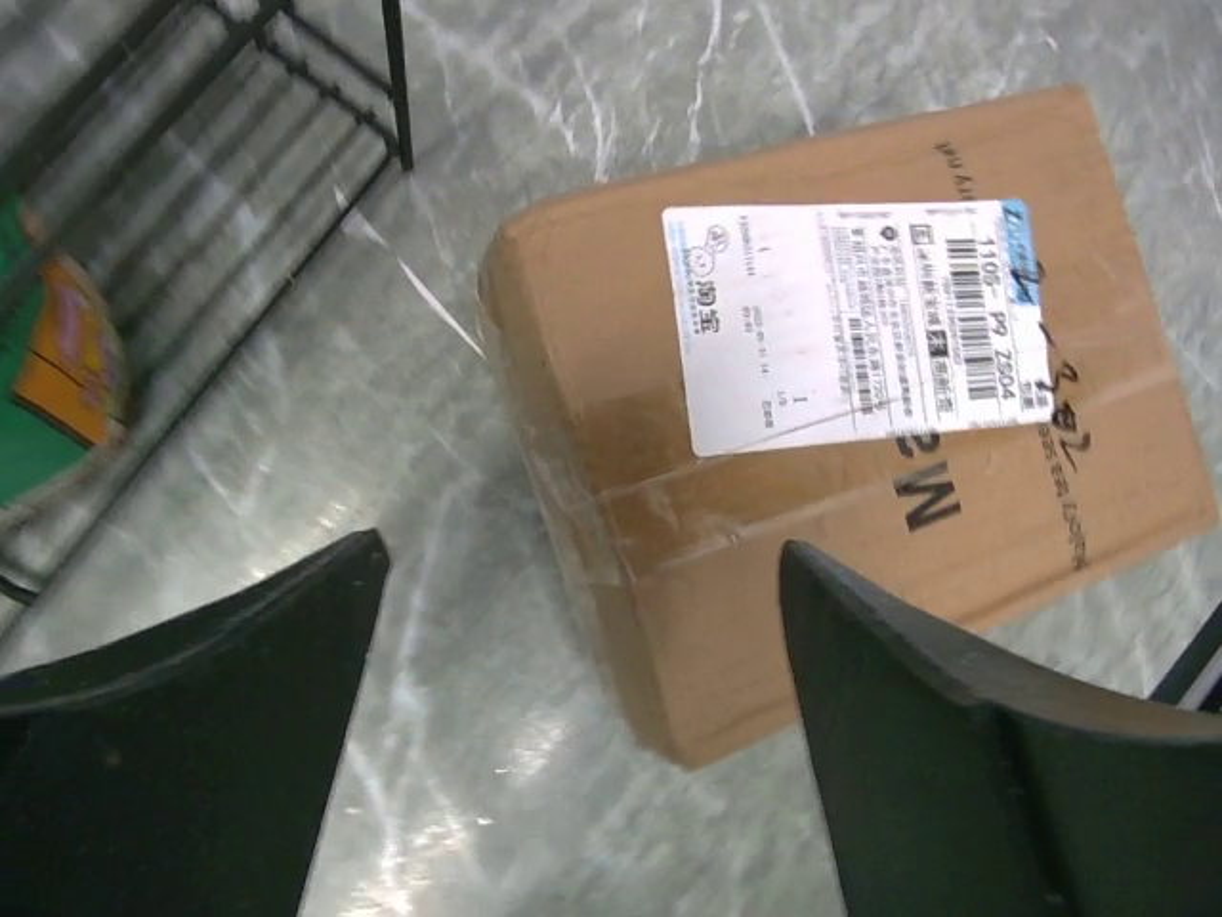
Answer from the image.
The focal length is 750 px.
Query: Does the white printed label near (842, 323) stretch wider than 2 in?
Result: Yep.
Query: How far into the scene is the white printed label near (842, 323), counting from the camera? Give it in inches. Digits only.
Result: 9.1
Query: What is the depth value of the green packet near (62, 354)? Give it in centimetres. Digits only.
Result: 20.3
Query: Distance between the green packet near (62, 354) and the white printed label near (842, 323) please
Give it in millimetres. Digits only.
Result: 225
